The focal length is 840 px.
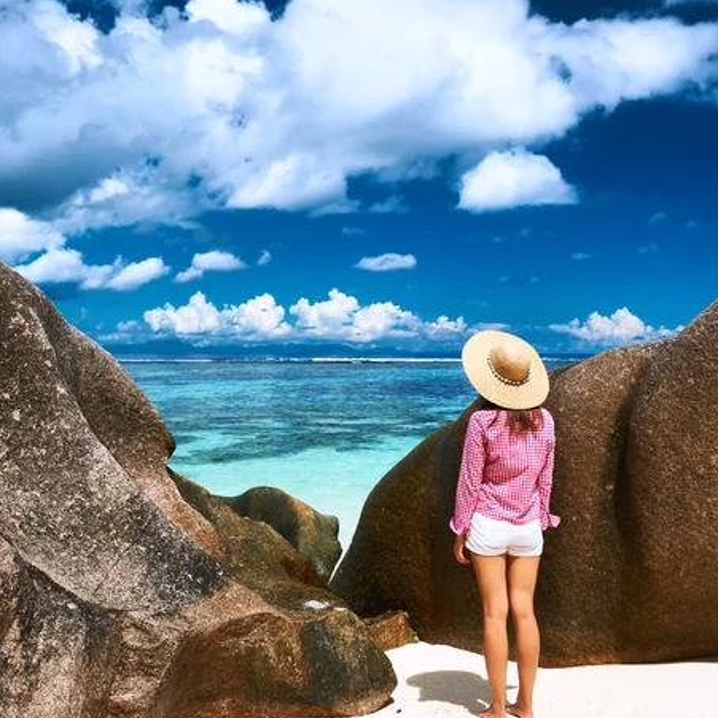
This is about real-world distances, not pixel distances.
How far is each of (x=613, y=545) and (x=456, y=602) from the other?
4.03 ft

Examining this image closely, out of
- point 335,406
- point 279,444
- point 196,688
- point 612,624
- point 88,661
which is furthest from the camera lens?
point 335,406

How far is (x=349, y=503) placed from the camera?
50.2 feet

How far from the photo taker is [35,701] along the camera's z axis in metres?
3.32

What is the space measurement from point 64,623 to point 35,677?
0.81ft

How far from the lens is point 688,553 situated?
509cm

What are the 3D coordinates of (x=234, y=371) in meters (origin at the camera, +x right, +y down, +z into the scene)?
(-10.94, 1.12, 73.66)

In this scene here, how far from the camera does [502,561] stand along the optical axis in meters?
4.56

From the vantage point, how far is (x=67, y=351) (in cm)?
525

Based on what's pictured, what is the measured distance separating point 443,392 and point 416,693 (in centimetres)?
4010

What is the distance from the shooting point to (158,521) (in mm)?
4351

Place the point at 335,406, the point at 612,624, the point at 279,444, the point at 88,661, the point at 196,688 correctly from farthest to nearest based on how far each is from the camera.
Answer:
the point at 335,406, the point at 279,444, the point at 612,624, the point at 196,688, the point at 88,661

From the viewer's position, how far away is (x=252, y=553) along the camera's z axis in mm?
6084

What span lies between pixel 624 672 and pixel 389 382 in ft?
166

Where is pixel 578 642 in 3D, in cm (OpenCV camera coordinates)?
(138, 179, 543)

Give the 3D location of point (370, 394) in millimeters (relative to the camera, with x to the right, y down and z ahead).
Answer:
(552, 1789, 43160)

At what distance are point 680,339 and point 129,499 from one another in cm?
343

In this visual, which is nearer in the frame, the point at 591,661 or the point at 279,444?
the point at 591,661

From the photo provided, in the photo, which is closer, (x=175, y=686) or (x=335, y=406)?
(x=175, y=686)

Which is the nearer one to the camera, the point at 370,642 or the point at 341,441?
the point at 370,642

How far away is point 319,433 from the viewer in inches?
962

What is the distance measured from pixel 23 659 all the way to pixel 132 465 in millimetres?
2452

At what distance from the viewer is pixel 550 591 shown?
5.55 m
